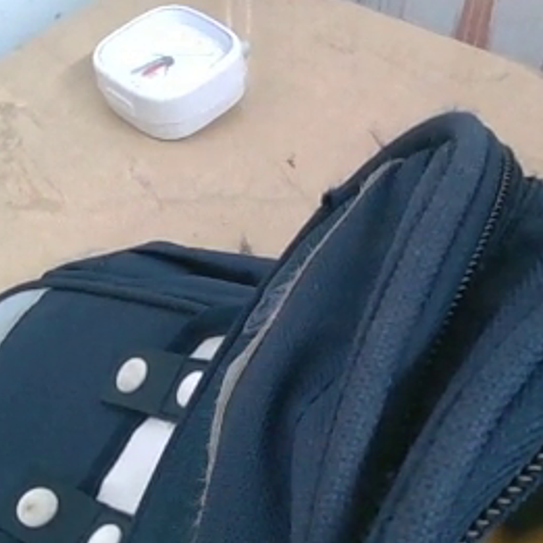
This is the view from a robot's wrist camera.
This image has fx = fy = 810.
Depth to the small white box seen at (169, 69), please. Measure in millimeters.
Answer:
564 millimeters
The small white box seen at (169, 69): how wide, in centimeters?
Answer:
10.3 centimeters
